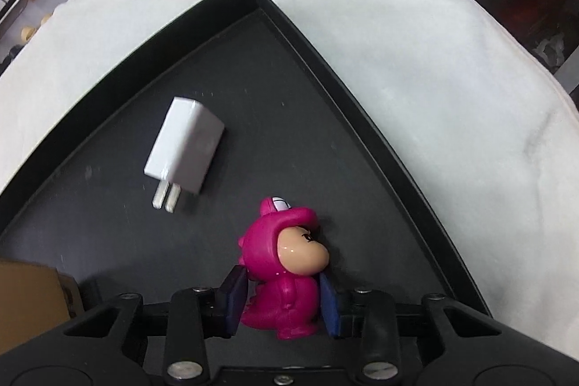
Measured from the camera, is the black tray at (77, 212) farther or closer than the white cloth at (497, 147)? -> Farther
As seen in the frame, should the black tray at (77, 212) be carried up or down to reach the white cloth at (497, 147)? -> Up
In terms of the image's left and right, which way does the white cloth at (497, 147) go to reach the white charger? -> Left
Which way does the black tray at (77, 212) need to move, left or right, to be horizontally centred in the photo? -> Right
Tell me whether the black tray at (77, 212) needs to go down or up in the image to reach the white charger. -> Up
